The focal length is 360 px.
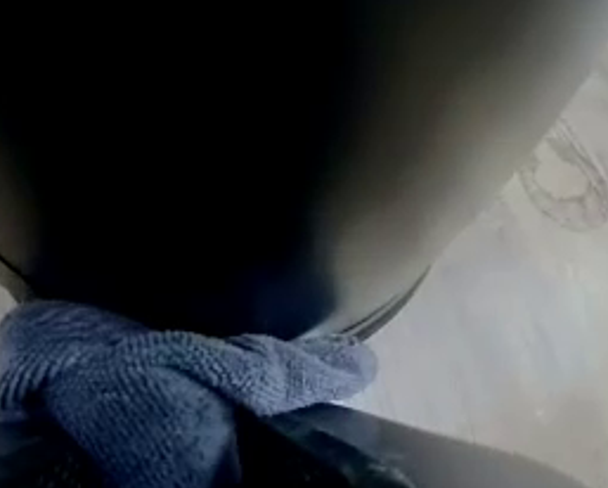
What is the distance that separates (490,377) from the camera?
129 millimetres

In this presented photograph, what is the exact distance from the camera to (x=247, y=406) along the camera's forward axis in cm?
7.9

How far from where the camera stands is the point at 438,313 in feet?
0.450

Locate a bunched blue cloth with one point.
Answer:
(159,408)

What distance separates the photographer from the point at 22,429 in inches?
2.35

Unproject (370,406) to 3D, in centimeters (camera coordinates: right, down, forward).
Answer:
(2.3, 5.3, 11.8)

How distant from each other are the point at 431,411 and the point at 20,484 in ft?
0.391

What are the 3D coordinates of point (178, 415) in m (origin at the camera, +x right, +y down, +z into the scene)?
(-0.024, 0.037, 0.069)

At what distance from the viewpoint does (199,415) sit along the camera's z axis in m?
0.072

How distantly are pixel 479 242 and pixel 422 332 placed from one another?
0.163 feet

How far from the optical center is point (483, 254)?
0.153 metres

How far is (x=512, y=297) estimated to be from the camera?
0.146 m

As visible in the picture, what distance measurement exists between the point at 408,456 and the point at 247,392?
0.036 meters

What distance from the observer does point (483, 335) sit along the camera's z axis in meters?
0.136
